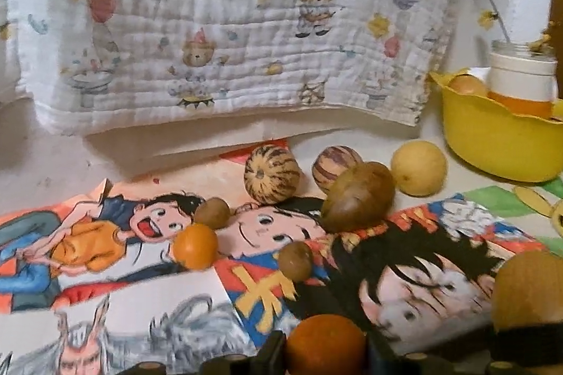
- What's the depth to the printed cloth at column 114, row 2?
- Approximately 22.4 centimeters
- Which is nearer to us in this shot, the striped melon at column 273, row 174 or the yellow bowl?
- The striped melon
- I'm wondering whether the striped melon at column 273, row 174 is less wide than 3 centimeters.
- No
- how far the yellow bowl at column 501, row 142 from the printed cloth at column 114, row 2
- Approximately 39.5 centimeters
